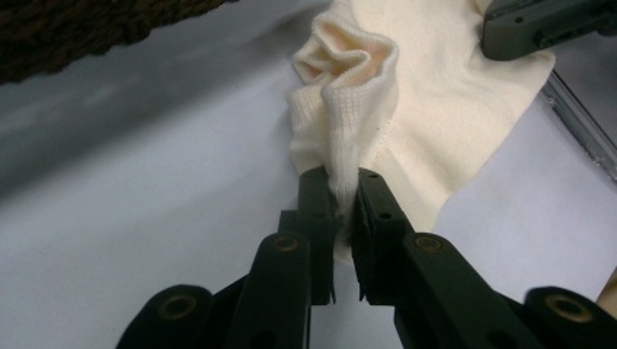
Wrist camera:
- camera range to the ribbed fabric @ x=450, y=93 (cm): 11.8
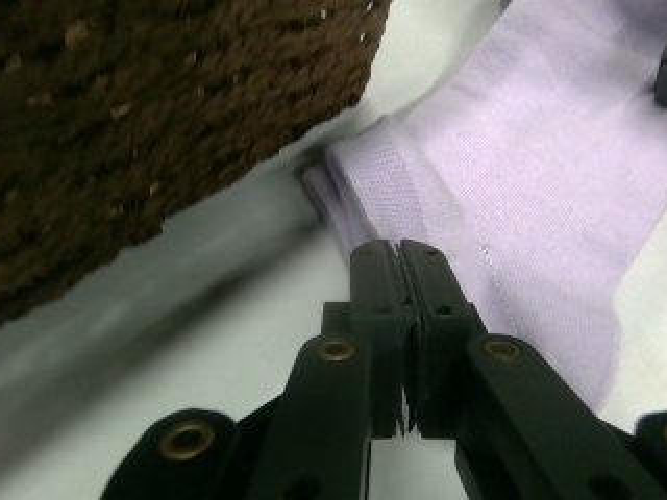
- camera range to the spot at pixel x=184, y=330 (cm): 11.9
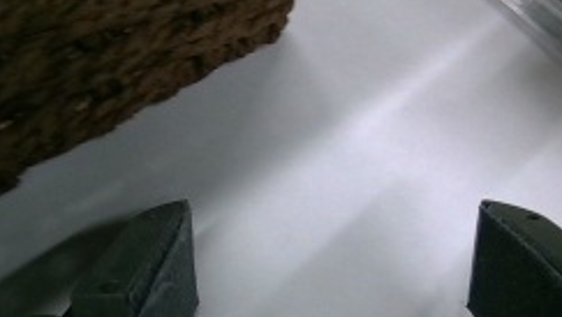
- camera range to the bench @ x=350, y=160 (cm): 12.8
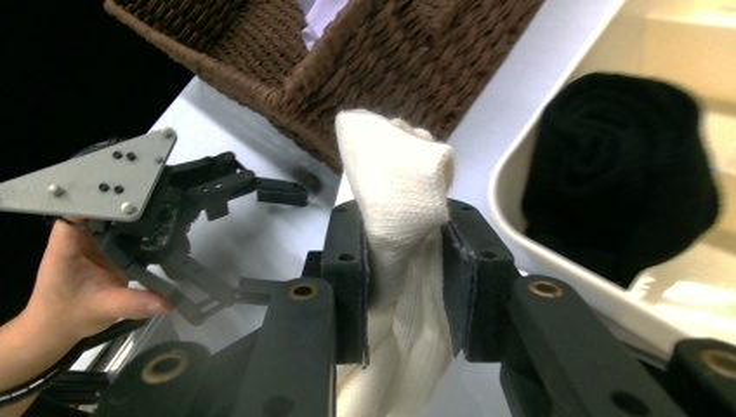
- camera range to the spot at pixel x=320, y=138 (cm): 19.3
